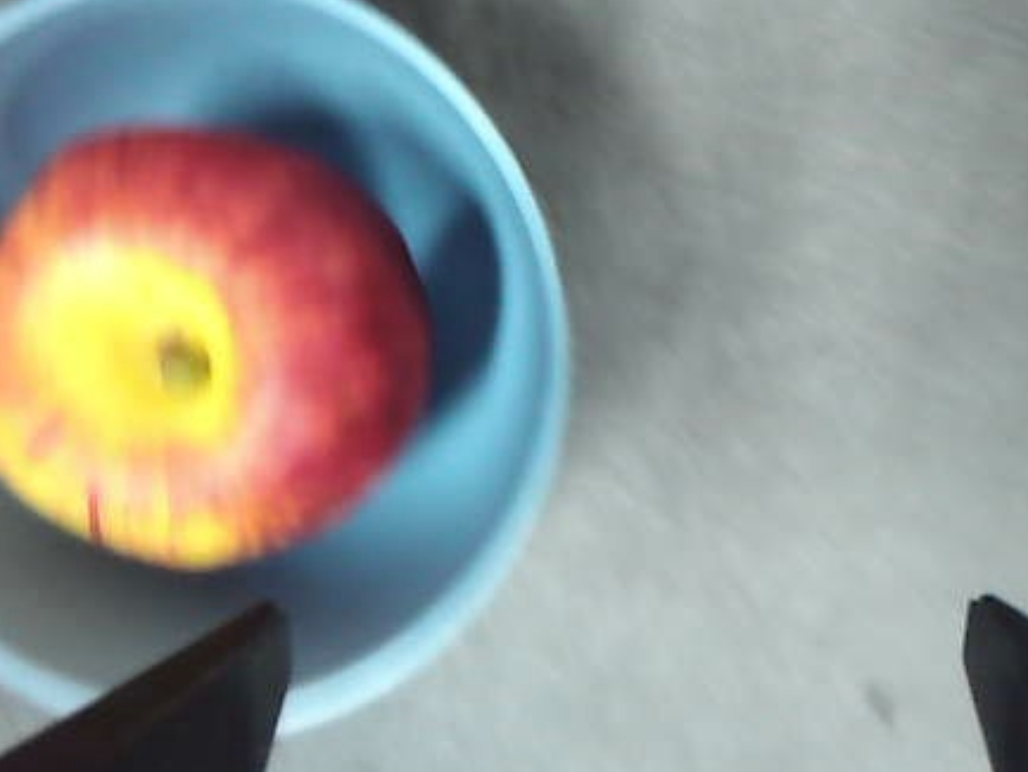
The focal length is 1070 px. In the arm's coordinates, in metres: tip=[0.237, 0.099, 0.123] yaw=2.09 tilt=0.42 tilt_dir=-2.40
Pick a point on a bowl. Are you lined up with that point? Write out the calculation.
Bowl: pixel (502, 431)
Spot straight below the gripper: (674, 538)
Gap right in the picture ≈ -0.030 m
Gap up in the picture ≈ 0.022 m
Picture right, in the arm's axes = (cos(yaw), sin(yaw)) = (cos(2.09), sin(2.09)) = (-0.496, 0.868)
Picture up, in the arm's axes = (-sin(yaw), cos(yaw)) = (-0.868, -0.496)
Move = gap right * picture right + gap up * picture up = -0.030 * (-0.496, 0.868) + 0.022 * (-0.868, -0.496) = (-0.004, -0.037) m
New position = tip + move = (0.237, 0.099) + (-0.004, -0.037) = (0.233, 0.062) m
Length of the move = sqrt((-0.004)^2 + (-0.037)^2) = 0.037 m
Lined up (within 0.02 m)? 0.037 >= 0.02, so no
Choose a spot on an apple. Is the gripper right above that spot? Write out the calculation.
Apple: pixel (191, 345)
Spot straight below the gripper: (674, 538)
Gap right in the picture ≈ -0.071 m
Gap up in the picture ≈ 0.035 m
Picture right, in the arm's axes = (cos(yaw), sin(yaw)) = (cos(2.09), sin(2.09)) = (-0.496, 0.868)
Picture up, in the arm's axes = (-sin(yaw), cos(yaw)) = (-0.868, -0.496)
Move = gap right * picture right + gap up * picture up = -0.071 * (-0.496, 0.868) + 0.035 * (-0.868, -0.496) = (0.005, -0.079) m
New position = tip + move = (0.237, 0.099) + (0.005, -0.079) = (0.242, 0.020) m
Length of the move = sqrt(0.005^2 + (-0.079)^2) = 0.079 m
Lined up (within 0.02 m)? 0.079 >= 0.02, so no
